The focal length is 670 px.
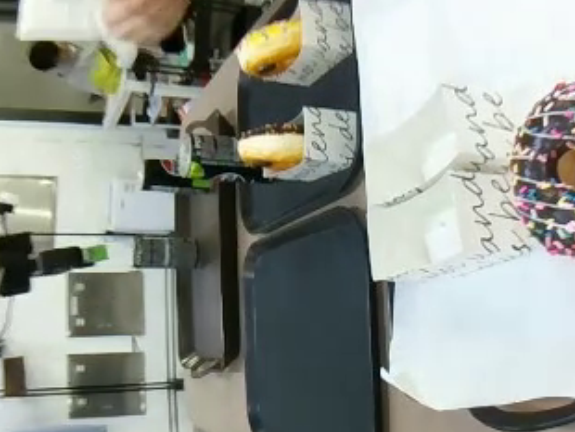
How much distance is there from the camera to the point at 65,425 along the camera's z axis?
144.18 inches

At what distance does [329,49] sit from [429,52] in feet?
0.64

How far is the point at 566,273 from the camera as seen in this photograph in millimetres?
364

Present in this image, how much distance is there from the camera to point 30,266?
910 millimetres

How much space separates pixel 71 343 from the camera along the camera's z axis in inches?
148.95

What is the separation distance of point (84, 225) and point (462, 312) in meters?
3.88

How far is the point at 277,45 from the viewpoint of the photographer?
0.65 metres

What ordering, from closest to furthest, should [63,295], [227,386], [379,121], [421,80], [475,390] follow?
[475,390]
[421,80]
[379,121]
[227,386]
[63,295]

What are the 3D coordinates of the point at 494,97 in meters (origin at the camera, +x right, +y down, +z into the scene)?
(0.130, -0.078, 0.410)

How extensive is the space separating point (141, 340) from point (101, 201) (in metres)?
0.91

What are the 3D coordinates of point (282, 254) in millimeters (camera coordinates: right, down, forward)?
(-6, 45, 786)

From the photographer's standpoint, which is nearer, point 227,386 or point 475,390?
point 475,390

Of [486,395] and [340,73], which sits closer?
[486,395]

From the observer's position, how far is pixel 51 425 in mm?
3638

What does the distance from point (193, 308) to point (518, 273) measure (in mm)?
806

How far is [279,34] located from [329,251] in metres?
0.22

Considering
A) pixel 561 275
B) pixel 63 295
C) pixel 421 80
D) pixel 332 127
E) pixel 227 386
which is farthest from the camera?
pixel 63 295

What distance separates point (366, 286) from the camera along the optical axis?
0.60 metres

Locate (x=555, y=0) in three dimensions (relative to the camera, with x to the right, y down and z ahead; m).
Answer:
(0.155, -0.131, 0.363)

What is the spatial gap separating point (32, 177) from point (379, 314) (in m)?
3.85

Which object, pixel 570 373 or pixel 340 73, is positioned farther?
pixel 340 73

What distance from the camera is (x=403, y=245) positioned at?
1.528 ft

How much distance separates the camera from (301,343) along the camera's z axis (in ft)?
2.37
